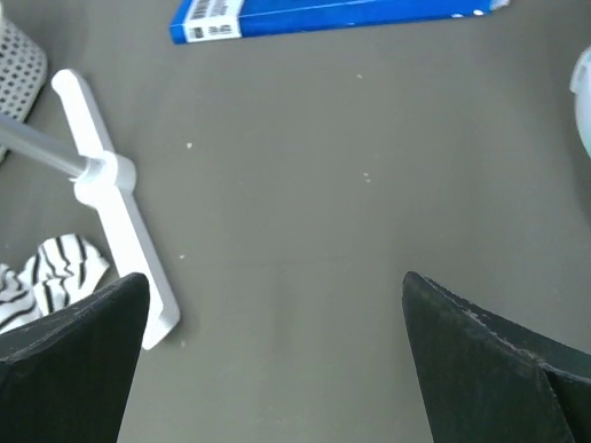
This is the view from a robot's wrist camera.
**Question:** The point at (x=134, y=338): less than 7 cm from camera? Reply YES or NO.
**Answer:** NO

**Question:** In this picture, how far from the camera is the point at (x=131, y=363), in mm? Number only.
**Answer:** 130

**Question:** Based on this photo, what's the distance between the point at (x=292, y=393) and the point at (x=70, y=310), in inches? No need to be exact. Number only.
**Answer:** 9

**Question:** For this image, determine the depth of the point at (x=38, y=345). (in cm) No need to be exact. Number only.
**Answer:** 8

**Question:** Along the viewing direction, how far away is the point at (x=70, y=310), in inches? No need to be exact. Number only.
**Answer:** 4

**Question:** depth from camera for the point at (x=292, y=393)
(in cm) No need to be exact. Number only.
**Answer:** 30

